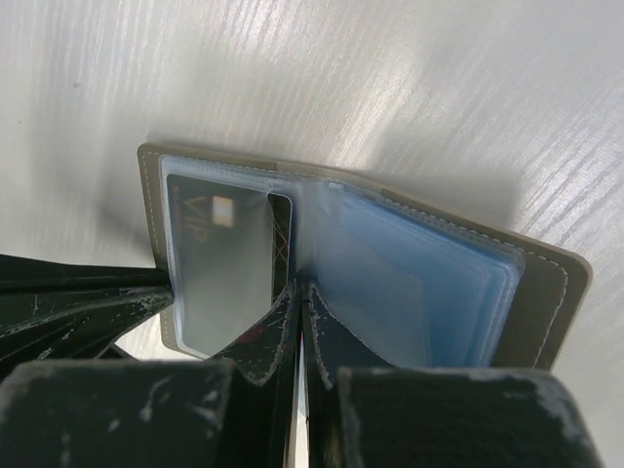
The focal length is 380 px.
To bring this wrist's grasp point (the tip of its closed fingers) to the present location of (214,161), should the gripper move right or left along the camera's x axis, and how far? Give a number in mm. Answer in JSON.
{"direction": "left", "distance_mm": 33}

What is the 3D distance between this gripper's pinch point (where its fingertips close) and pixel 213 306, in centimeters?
4.6

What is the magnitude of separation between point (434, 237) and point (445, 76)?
0.159ft

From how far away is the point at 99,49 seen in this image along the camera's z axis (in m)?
0.15

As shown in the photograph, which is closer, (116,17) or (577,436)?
(577,436)

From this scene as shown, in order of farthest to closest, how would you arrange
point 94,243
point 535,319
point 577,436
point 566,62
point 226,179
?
point 94,243
point 226,179
point 535,319
point 566,62
point 577,436

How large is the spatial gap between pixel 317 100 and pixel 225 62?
3.6cm

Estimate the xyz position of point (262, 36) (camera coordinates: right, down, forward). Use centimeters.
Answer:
(-1.6, -6.7, 12.6)

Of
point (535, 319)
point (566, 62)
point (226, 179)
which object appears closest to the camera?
point (566, 62)

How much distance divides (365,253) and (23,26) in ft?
0.55

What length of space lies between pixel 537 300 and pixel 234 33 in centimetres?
13.3

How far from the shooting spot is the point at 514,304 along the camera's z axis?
0.12 m

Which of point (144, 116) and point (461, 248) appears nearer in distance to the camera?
point (461, 248)

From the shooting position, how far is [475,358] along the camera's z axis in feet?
0.42

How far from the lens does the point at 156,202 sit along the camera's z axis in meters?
0.16

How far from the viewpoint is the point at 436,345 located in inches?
5.19

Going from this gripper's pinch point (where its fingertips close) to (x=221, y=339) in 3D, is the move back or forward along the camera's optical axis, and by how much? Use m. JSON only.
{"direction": "forward", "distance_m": 0.026}

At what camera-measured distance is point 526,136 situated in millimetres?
111

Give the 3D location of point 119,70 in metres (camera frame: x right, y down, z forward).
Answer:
(-0.076, -0.066, 0.149)

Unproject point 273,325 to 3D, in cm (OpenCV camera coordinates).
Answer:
(-1.0, 2.3, 9.9)

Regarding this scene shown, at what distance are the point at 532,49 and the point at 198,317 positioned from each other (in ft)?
0.52

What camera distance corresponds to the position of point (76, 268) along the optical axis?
14.5 centimetres

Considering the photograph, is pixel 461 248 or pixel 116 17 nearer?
pixel 461 248

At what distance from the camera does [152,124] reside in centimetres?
15.3

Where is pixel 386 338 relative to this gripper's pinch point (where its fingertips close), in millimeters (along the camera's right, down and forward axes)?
(31, 17, -9)

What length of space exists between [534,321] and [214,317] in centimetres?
12.6

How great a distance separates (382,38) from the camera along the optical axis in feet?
0.37
